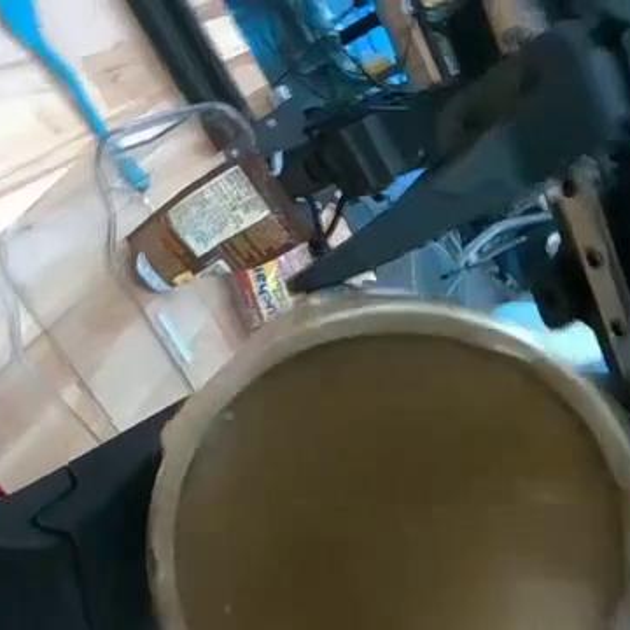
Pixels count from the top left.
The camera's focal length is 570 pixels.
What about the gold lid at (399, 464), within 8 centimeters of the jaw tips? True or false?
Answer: true
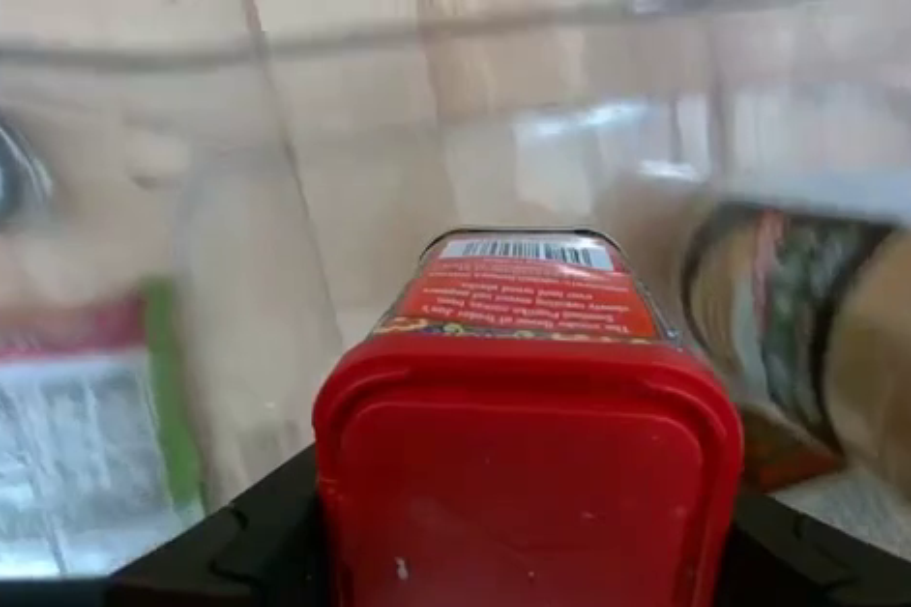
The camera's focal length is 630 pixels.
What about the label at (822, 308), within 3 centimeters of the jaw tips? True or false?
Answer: false
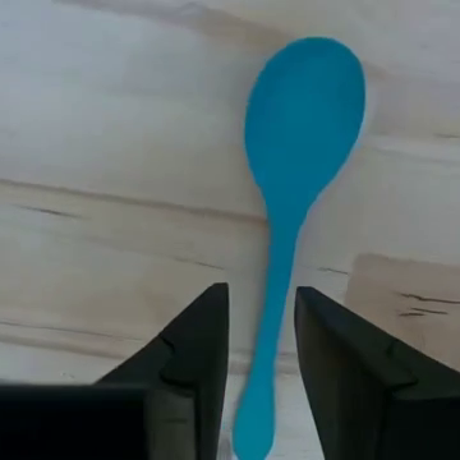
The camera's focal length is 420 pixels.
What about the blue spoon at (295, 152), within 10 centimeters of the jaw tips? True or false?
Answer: true
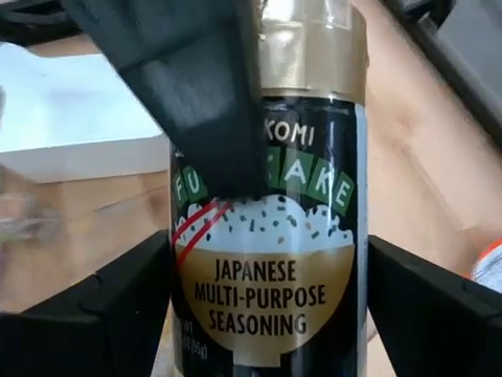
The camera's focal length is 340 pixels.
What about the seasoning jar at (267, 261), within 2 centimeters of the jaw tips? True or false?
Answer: false
